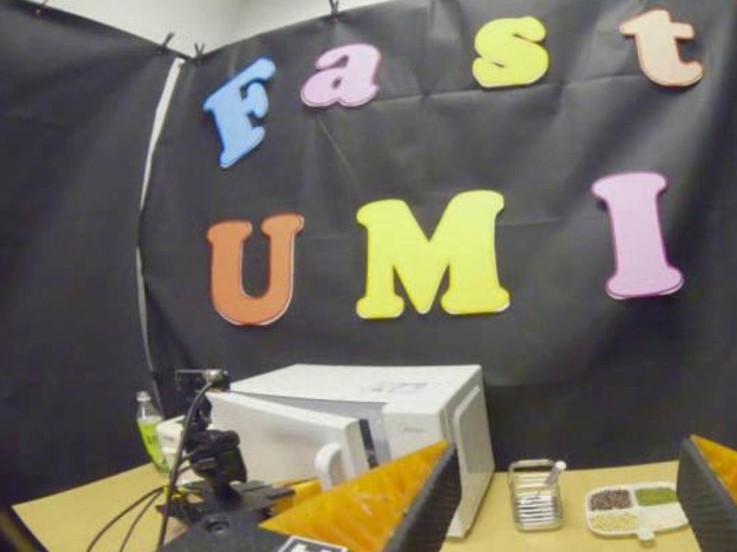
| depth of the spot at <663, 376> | 74.0 cm |
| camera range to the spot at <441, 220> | 97.6 cm |
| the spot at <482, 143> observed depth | 95.6 cm |
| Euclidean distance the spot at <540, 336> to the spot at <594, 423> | 24.7 cm |
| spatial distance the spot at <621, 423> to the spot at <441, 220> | 64.5 cm |
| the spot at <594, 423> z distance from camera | 79.4 cm |
